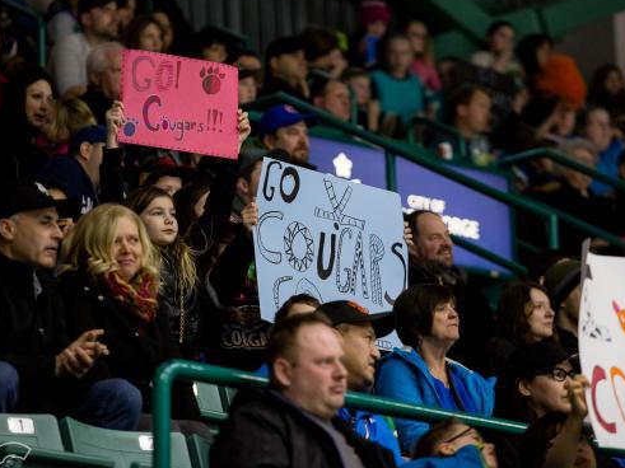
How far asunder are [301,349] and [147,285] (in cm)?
274

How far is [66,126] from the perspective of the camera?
16363 mm

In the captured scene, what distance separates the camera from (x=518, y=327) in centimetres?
1468

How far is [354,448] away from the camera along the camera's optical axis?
10.0m

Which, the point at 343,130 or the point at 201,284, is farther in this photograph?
the point at 343,130

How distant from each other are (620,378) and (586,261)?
50 centimetres

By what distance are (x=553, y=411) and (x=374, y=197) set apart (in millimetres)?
2823

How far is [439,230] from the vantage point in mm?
16152

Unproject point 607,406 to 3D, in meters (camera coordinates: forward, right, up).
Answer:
(11.00, 1.05, -0.62)

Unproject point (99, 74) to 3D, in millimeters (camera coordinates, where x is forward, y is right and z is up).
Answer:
(17083, -1176, 883)

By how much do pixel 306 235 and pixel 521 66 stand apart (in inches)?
514

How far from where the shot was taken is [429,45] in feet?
87.7

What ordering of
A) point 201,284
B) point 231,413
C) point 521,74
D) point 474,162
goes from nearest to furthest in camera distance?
point 231,413, point 201,284, point 474,162, point 521,74

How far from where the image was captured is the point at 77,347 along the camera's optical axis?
11.1 meters

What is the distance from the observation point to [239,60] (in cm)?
1995

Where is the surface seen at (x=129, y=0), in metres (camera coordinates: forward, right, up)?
(19.30, -1.15, 1.46)

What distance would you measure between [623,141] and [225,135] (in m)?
11.8

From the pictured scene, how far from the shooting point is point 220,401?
13.3m

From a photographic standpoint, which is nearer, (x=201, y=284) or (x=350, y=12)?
(x=201, y=284)

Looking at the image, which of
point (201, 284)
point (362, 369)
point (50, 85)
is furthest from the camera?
point (50, 85)

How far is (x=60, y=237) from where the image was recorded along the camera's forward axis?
40.3 feet

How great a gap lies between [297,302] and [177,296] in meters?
1.30

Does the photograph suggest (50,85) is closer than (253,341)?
No
